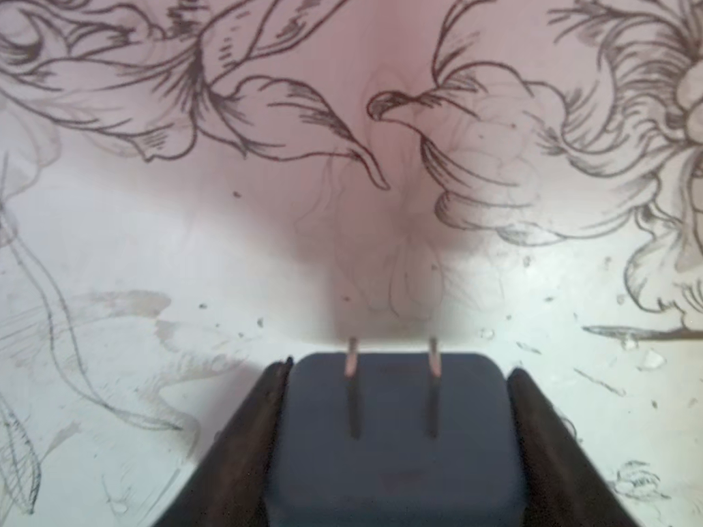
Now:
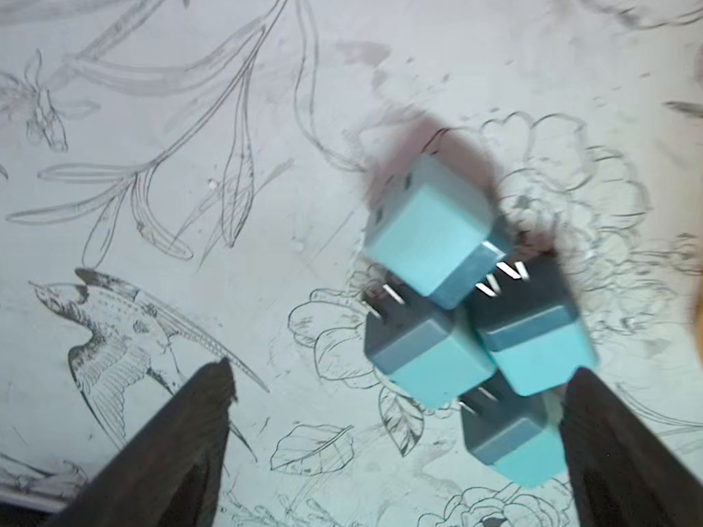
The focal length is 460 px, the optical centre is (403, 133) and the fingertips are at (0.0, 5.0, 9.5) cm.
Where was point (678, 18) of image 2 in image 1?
[587, 229]
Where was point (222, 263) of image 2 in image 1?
out of view
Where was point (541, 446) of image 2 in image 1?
out of view
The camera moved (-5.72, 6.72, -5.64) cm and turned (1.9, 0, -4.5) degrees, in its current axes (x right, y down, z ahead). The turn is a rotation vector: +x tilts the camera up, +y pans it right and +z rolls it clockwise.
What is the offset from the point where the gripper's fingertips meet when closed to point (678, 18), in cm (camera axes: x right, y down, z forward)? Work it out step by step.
Same point in image 1: (587, 229)
Lens distortion: small
Without the rotation = (587, 229) rotated by (-1.9, 0, 4.5) degrees = (580, 259)
Shift in y = 259 - 18 = 241 px
Pixels from centre = 259 - 133 = 126 px
Depth = (focal length × move down - pixels from centre × move ahead) / shift = (460 × 6.72 - 126 × (-5.64)) / 241 = (3091.2 - (-710.64)) / 241 = 3801.84 / 241 = 15.8 cm
Right of the camera ≈ 9.5 cm
Down from the camera ≈ -3.7 cm
From the fingertips = (right, down, depth) - fingertips = (9.5, -3.7, 15.8) - (0.0, 5.0, 9.5) = (9.5, -8.7, 6.3) cm
Between the fingers? no
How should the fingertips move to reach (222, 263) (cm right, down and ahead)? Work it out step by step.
Same point in image 1: out of view, so can't triangulate
Depth by eye ≈ 21.0 cm
Right of the camera ≈ -8.2 cm
Down from the camera ≈ 5.6 cm
From the fingertips = (right, down, depth) - fingertips = (-8.2, 5.6, 21.0) - (0.0, 5.0, 9.5) = (-8.2, 0.6, 11.5) cm
Between the fingers? no
